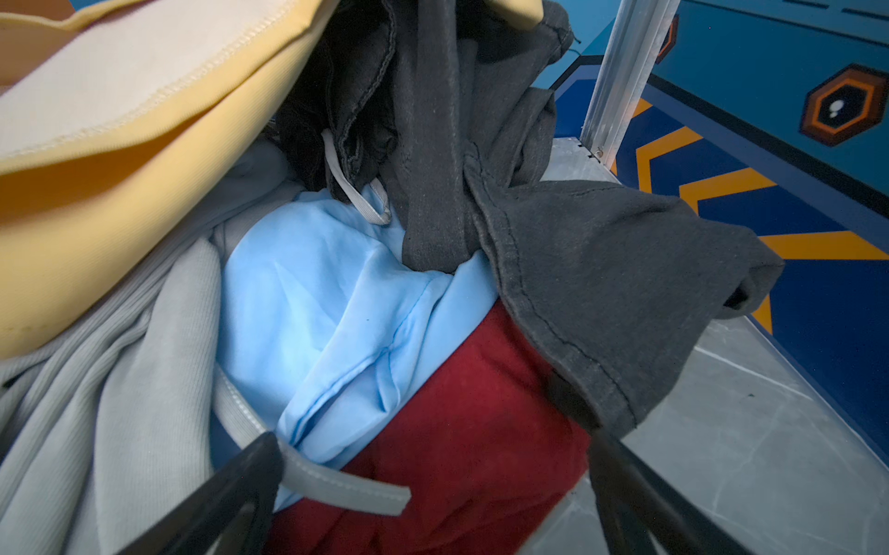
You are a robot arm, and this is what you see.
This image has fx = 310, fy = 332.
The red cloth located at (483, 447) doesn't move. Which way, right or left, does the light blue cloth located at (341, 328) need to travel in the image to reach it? Right.
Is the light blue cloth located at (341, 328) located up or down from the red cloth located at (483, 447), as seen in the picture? Up.
